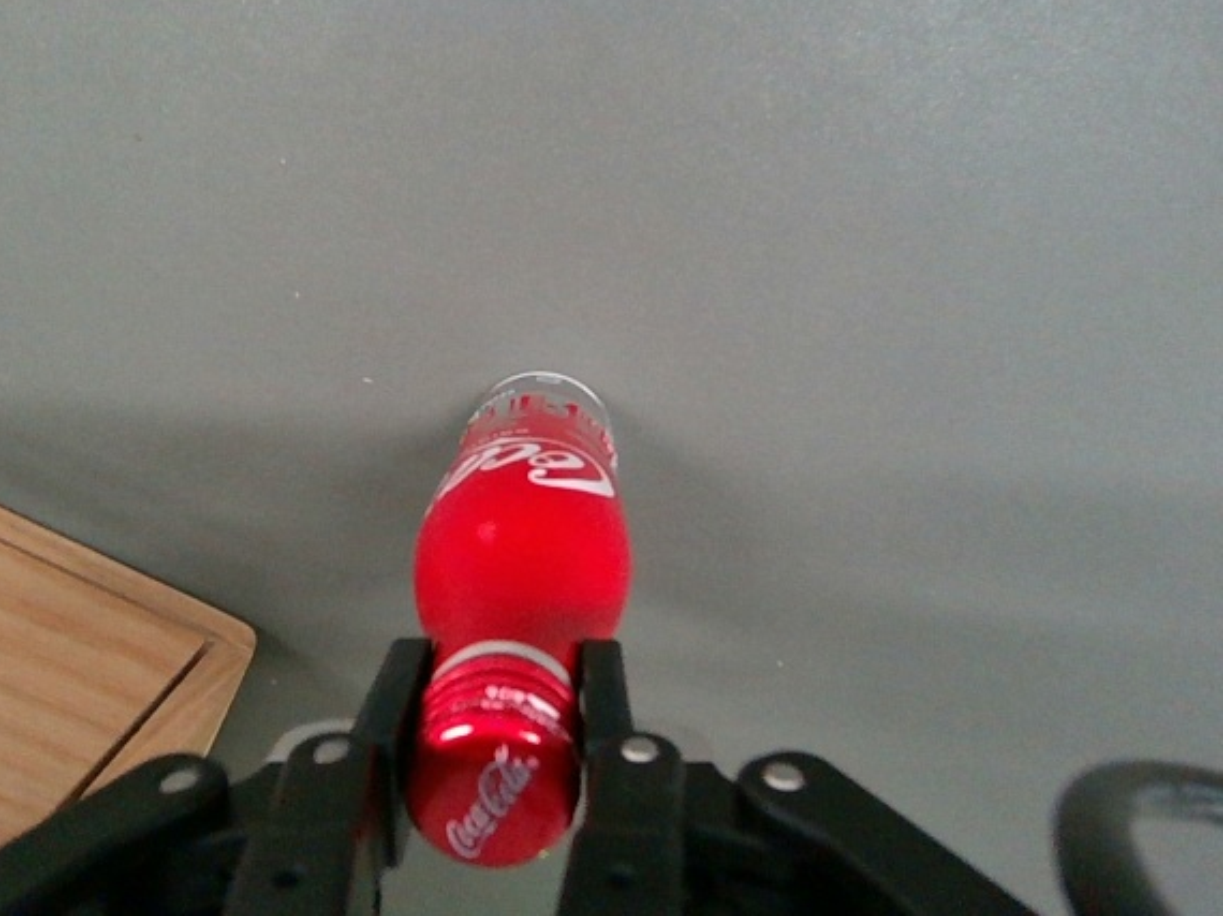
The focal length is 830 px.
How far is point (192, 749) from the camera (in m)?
0.262
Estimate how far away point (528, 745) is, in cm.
12.0
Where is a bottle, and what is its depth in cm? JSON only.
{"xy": [524, 552], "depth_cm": 16.3}
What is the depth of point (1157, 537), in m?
0.313
